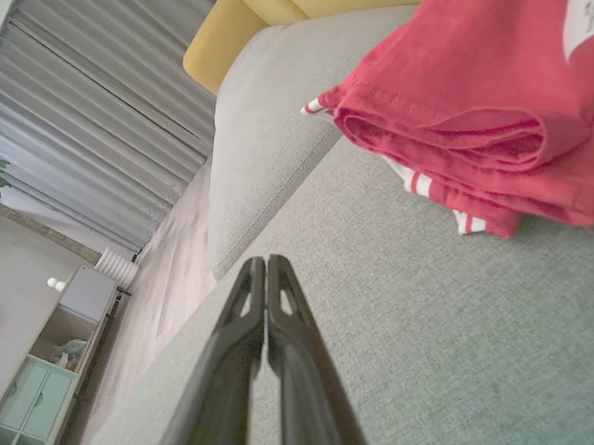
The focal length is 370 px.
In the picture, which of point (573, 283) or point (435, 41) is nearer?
point (573, 283)

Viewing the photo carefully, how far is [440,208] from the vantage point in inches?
8.41

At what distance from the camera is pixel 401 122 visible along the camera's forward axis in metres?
0.174

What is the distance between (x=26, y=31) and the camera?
300.5 centimetres

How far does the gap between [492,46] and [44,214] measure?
4.333 meters

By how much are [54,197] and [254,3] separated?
112.92 inches

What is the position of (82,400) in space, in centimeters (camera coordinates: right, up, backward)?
(-146.8, -122.4, -236.6)

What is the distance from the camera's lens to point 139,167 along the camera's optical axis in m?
3.642

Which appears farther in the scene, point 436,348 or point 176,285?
point 176,285

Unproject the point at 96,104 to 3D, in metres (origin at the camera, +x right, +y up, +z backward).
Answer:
(-1.855, 1.102, -3.340)

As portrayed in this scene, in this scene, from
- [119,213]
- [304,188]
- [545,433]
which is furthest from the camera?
[119,213]

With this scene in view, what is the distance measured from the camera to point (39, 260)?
117.99 inches

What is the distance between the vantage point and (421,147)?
18.7cm

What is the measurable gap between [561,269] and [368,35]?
540 millimetres

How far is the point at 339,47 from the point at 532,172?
57.2 centimetres

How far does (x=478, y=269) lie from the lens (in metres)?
0.176

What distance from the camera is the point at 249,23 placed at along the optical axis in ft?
8.190

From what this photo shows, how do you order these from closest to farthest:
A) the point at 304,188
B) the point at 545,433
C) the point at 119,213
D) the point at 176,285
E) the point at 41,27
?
the point at 545,433
the point at 304,188
the point at 176,285
the point at 41,27
the point at 119,213

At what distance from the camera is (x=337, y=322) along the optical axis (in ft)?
0.736

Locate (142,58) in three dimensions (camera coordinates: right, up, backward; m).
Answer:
(-1.373, 1.464, -3.265)

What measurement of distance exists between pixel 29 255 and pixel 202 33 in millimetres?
2310

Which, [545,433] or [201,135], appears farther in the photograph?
[201,135]

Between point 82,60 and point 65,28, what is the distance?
0.894ft
